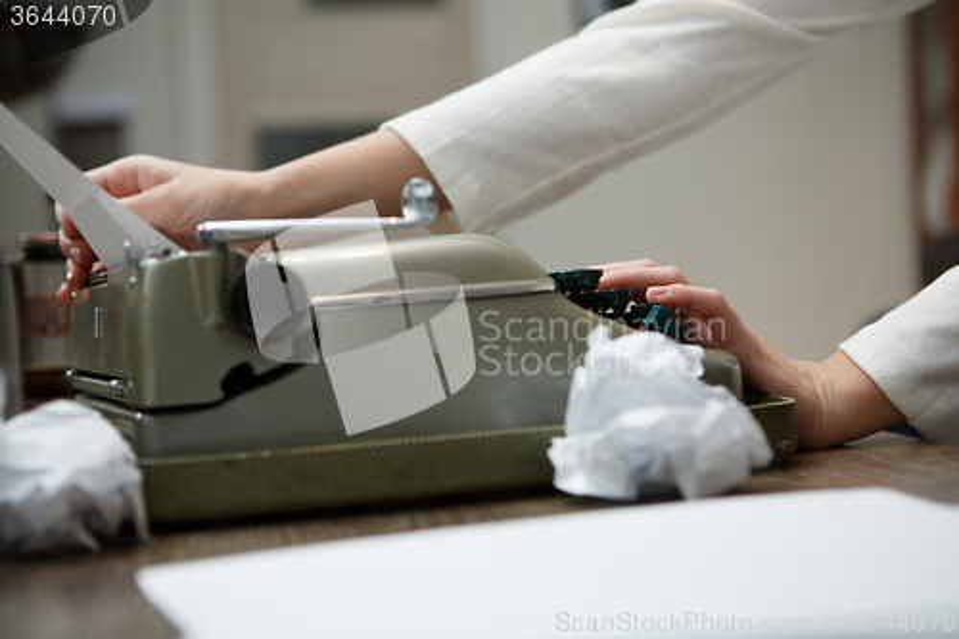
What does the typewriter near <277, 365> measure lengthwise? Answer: roughly 32.7 centimeters
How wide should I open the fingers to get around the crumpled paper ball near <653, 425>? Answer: roughly 8.9 centimeters
